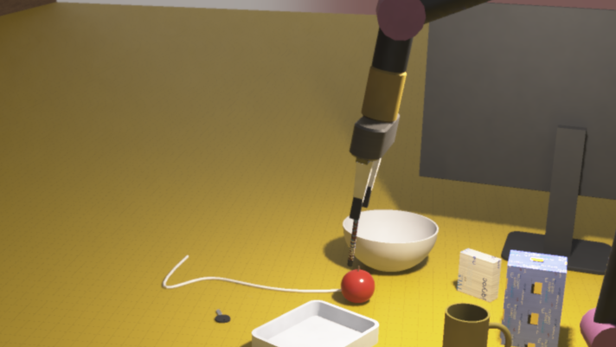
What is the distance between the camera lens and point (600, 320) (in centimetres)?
118.7

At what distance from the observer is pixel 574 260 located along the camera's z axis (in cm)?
178.9

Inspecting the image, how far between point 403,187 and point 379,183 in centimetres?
6.6

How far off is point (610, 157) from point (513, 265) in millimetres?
476

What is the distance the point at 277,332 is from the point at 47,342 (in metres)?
0.38

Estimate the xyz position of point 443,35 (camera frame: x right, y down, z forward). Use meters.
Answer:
(0.279, -0.285, 1.799)

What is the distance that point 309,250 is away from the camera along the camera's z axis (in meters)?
1.83

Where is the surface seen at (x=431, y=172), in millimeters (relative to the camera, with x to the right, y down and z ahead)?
(267, -2, 1887)

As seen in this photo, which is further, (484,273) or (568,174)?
(568,174)

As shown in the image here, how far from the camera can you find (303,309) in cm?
150.7

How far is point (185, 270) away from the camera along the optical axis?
1.72 metres

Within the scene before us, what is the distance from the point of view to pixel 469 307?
1387mm

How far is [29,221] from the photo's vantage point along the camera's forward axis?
76.94 inches

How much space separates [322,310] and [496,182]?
0.54 meters

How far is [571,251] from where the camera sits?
183.9 cm
